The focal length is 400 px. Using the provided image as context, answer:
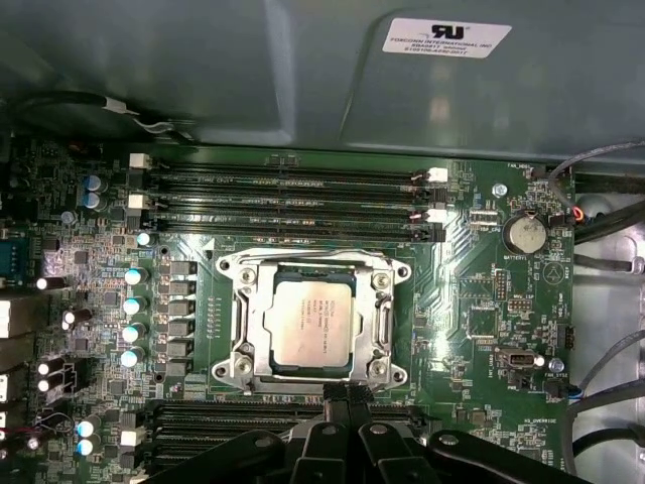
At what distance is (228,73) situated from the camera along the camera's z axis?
0.14m

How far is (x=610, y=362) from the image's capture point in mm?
234

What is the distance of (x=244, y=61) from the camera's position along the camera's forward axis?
127 millimetres

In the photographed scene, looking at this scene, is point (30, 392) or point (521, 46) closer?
point (521, 46)

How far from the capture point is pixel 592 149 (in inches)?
7.76

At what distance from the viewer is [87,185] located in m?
0.20

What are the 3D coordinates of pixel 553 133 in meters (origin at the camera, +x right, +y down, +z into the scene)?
(0.103, -0.051, 0.176)

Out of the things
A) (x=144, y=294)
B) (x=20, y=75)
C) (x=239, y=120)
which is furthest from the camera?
(x=144, y=294)

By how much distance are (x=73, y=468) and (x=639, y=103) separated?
0.986 ft

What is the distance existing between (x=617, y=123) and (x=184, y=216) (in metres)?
0.20

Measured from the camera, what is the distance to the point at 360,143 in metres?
0.20

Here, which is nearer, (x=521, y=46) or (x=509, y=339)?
(x=521, y=46)

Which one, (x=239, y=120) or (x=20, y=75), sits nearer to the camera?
(x=20, y=75)

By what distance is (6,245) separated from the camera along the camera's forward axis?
0.20 metres

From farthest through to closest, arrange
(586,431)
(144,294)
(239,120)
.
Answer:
(586,431) → (144,294) → (239,120)

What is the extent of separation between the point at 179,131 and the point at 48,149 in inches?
2.83

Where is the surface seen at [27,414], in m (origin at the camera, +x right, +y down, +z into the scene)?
(-0.152, 0.087, 0.204)

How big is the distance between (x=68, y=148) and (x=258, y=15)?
0.505 ft

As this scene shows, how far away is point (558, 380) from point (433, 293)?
0.280 feet

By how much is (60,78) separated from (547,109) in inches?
7.12

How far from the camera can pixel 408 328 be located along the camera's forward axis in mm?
214

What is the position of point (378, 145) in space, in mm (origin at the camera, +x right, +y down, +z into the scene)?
(29, -53, 207)

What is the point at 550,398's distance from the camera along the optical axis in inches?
8.56
